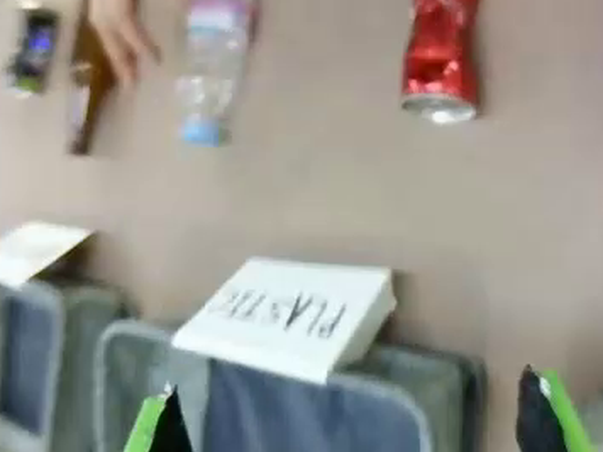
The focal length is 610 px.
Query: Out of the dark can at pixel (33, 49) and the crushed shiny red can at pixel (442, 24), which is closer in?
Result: The crushed shiny red can
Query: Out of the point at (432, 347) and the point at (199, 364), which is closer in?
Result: The point at (432, 347)
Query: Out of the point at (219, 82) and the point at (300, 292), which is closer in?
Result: The point at (300, 292)
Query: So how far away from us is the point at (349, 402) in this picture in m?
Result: 0.449 meters
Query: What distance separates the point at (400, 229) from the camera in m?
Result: 0.446 meters
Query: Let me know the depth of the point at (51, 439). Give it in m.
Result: 0.504 meters
